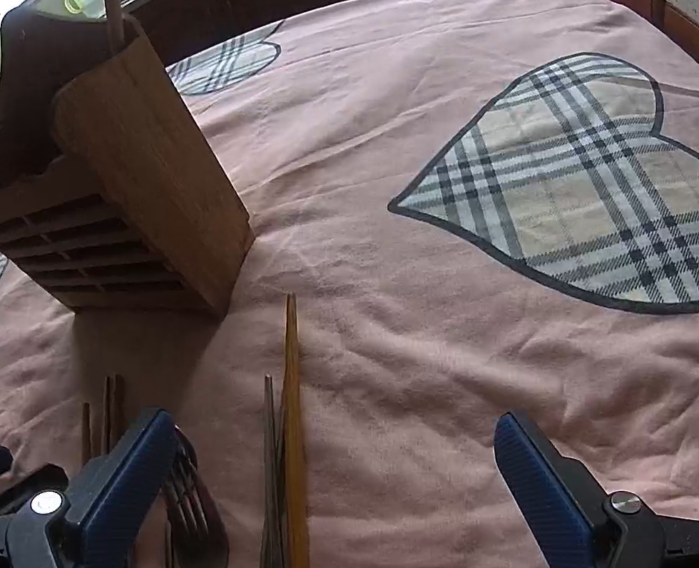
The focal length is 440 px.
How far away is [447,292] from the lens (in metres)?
0.191

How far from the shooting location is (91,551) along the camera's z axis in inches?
2.34

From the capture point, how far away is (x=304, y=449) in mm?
167

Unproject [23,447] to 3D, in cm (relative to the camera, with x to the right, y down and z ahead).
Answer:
(-20.6, 10.4, 20.9)

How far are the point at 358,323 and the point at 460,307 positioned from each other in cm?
4.6

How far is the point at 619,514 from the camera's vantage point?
0.065 m

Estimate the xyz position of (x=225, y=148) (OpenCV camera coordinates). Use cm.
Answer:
(-9.6, -10.6, 32.1)

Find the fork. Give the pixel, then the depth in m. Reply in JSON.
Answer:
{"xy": [190, 514], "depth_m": 0.158}

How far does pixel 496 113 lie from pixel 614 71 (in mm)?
98

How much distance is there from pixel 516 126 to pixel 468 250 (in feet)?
0.320

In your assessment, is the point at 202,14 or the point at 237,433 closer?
the point at 237,433

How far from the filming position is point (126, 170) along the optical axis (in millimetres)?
158

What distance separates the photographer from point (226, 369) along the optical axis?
0.663ft

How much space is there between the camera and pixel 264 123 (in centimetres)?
32.4

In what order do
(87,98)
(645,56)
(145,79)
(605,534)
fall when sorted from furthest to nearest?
(645,56) > (145,79) > (87,98) > (605,534)

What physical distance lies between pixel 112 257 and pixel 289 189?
4.59 inches

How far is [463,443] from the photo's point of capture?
0.151 m

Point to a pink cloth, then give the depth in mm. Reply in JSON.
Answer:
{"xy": [465, 372], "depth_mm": 166}

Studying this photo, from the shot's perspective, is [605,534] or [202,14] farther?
[202,14]
